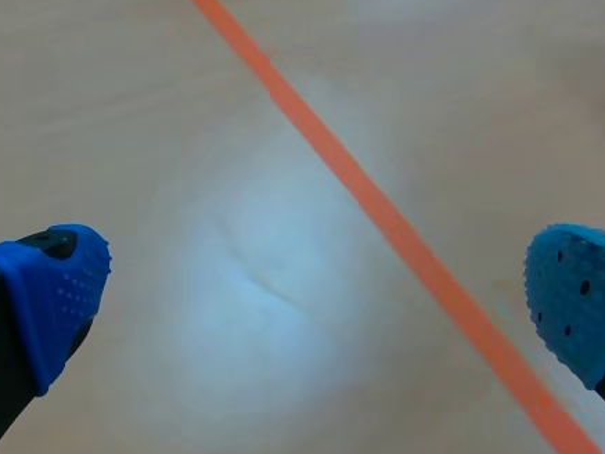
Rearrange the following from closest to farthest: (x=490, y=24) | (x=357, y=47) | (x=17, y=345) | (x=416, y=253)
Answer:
(x=17, y=345) → (x=416, y=253) → (x=357, y=47) → (x=490, y=24)

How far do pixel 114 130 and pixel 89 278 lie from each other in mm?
263

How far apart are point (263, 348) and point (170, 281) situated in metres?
0.062

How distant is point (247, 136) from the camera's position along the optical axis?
0.354m

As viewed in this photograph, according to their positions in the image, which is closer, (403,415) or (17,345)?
(17,345)

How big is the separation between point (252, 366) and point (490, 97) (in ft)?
0.877

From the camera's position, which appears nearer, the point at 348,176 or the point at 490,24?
the point at 348,176

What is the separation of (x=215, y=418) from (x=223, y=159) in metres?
0.158

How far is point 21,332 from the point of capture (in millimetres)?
86

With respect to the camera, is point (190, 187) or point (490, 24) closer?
point (190, 187)

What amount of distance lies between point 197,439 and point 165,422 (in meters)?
0.017

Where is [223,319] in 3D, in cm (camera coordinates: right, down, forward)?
(-4.1, 4.8, 28.2)

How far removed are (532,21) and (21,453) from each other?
48.0 centimetres

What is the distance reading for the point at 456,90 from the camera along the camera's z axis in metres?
0.405

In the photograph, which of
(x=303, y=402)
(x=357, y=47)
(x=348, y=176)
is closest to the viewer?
(x=303, y=402)

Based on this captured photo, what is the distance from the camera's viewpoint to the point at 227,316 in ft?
0.929

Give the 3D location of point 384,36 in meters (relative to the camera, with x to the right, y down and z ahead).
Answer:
(0.064, -0.150, 0.430)

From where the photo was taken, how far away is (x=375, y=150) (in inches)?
14.21

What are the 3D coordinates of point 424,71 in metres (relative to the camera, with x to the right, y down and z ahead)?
(0.091, -0.117, 0.413)

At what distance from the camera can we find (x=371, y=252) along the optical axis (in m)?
0.316

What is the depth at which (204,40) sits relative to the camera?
40.1 centimetres

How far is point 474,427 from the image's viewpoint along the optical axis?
268 millimetres

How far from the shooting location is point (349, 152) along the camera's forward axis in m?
0.357
